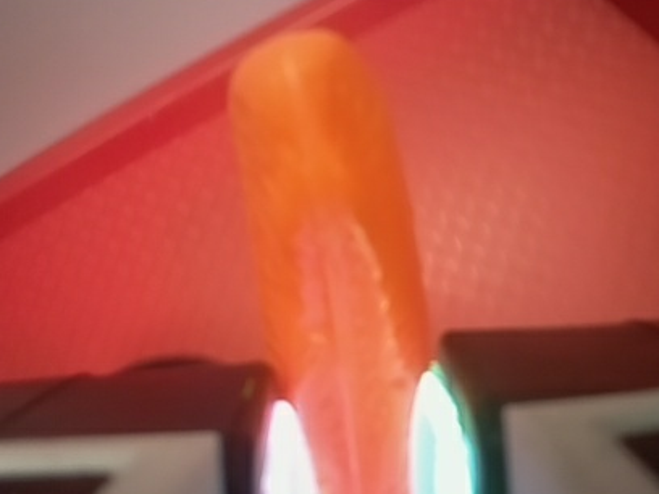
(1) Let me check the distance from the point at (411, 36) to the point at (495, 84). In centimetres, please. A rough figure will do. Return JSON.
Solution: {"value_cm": 4}
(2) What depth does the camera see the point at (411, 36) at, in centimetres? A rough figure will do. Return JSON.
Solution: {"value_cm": 21}
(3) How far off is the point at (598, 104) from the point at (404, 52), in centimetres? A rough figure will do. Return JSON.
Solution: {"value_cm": 8}
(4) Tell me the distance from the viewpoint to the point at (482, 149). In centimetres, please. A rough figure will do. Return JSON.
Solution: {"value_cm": 20}
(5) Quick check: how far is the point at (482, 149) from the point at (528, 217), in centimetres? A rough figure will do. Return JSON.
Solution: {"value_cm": 3}
